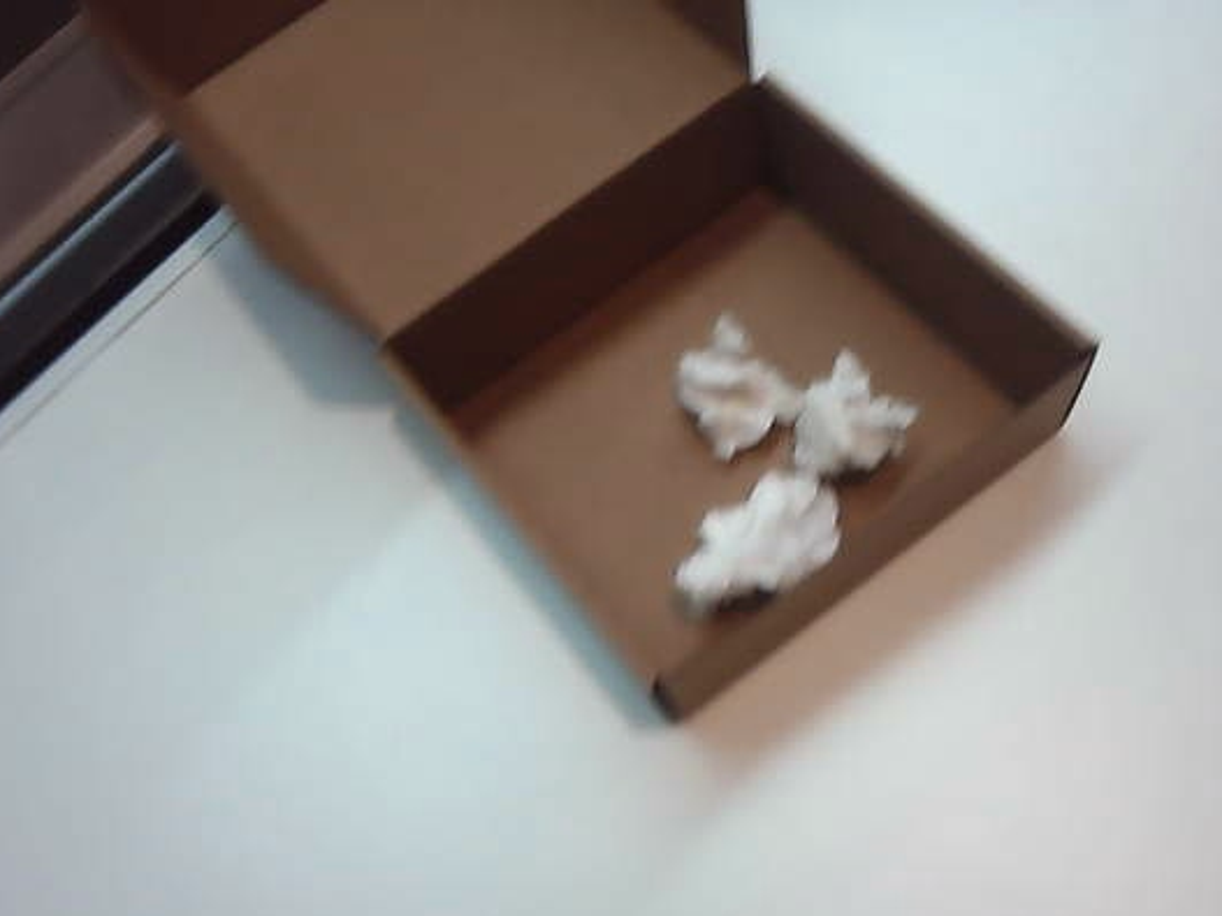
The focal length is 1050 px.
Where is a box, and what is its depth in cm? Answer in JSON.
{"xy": [536, 191], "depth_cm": 44.0}
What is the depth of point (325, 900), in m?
0.410
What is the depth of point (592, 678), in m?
0.426
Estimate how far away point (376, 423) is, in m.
0.483
